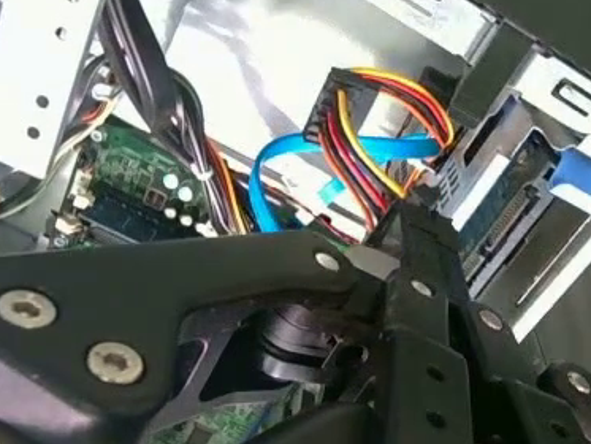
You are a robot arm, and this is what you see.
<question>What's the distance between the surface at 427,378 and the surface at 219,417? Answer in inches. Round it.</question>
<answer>It comes to 14 in.</answer>
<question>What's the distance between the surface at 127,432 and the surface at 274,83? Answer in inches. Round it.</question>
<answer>It comes to 11 in.</answer>
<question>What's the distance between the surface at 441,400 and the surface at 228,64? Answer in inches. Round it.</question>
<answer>It comes to 11 in.</answer>
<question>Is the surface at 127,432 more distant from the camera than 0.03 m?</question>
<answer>Yes</answer>
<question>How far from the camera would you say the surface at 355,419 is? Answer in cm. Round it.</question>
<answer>Close to 8 cm.</answer>
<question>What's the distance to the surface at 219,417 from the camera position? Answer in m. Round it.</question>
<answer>Around 0.43 m.</answer>
